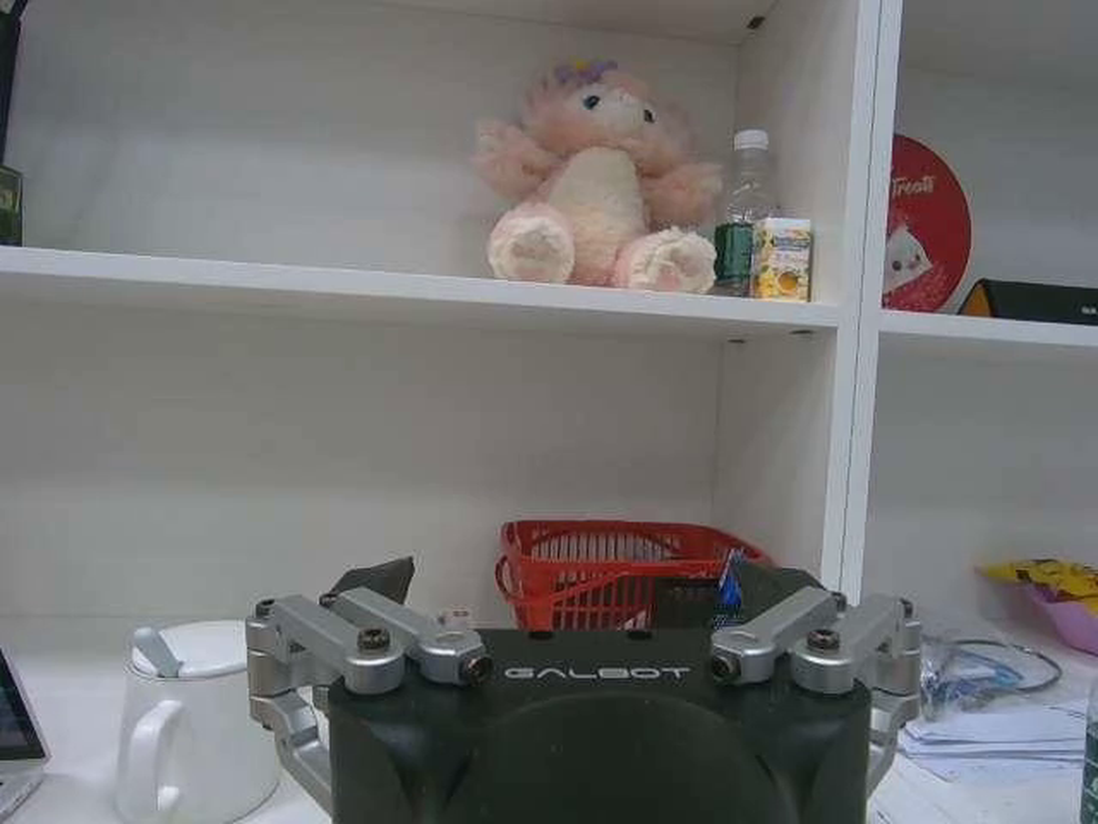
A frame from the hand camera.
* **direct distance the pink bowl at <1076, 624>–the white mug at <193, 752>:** 34.0 inches.
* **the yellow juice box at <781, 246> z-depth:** 23.1 inches.
